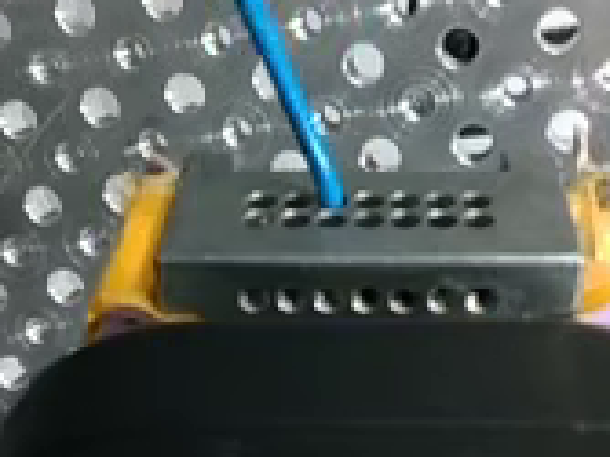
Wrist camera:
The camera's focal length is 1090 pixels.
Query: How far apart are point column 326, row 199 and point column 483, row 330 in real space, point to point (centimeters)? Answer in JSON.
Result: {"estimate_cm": 4.0}
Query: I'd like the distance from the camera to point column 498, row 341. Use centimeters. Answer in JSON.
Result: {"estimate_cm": 9.1}
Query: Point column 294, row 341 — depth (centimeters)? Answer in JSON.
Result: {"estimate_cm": 9.1}
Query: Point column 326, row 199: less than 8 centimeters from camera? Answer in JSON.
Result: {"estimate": false}
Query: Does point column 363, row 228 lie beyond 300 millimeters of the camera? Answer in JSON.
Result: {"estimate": false}
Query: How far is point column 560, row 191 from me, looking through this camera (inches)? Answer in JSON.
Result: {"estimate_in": 5.0}
